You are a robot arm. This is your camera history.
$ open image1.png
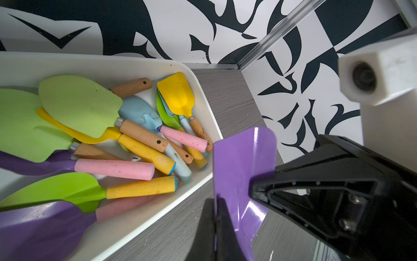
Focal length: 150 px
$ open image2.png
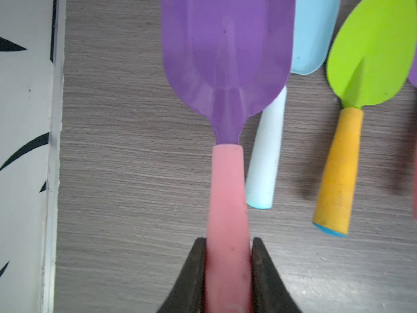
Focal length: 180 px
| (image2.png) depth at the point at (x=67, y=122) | 19 cm. |
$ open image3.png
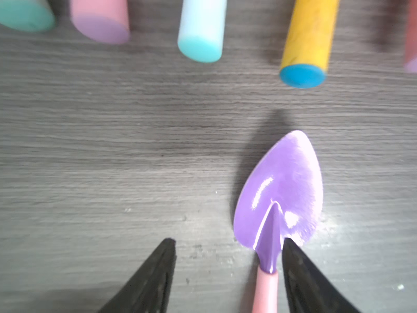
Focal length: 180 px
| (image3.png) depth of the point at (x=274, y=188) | 13 cm. |
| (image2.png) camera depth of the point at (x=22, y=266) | 26 cm. |
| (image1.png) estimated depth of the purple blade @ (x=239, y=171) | 10 cm. |
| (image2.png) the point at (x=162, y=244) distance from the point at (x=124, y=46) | 19 cm. |
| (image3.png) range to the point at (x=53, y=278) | 16 cm. |
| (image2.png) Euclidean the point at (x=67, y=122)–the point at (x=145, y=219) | 12 cm. |
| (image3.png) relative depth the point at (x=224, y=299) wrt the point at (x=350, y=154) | 3 cm. |
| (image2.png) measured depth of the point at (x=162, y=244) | 18 cm. |
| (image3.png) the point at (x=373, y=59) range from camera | 12 cm. |
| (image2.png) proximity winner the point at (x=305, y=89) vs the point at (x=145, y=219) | The point at (x=305, y=89). |
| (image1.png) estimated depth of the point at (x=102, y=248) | 17 cm. |
